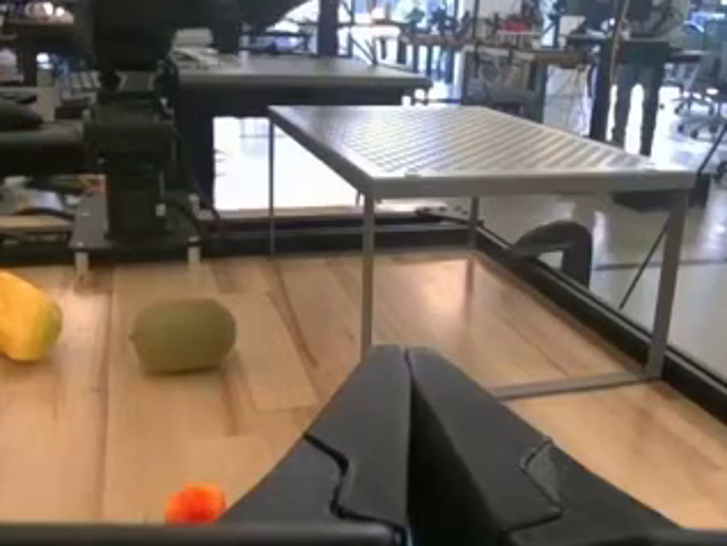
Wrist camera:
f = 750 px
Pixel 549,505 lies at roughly 6.2 cm from the camera.
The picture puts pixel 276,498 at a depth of 6.3 cm.
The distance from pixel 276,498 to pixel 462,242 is 78.2 cm.
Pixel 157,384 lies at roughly 50.3 cm from the camera.
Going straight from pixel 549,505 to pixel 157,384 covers 47.0 cm.
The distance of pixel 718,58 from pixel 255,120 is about 399.3 cm.
